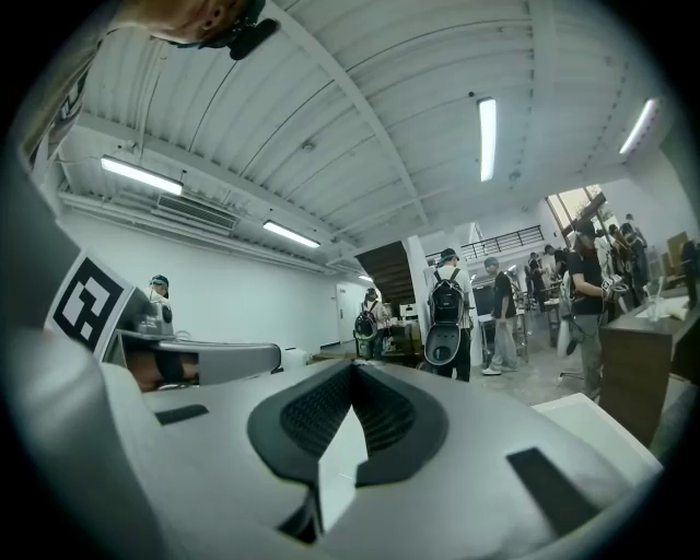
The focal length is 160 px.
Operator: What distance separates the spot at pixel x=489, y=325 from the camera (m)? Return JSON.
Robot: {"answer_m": 2.28}
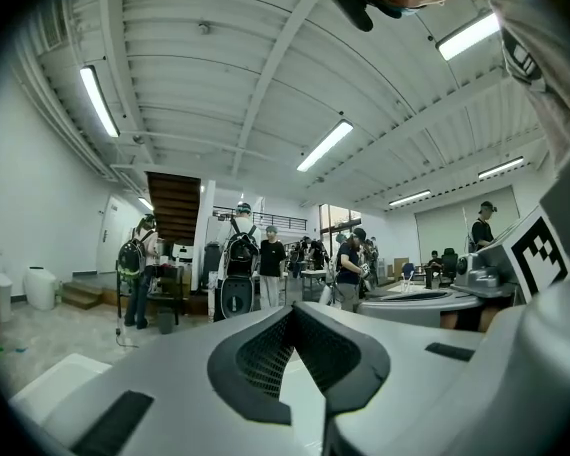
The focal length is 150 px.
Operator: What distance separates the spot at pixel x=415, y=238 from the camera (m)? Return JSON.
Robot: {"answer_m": 4.20}
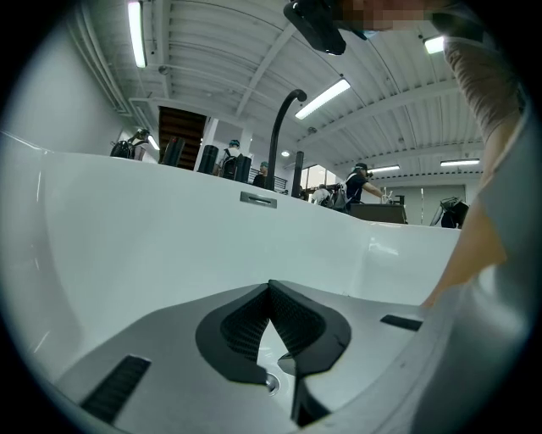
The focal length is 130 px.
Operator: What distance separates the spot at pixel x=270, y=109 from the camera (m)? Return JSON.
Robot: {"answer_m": 2.37}
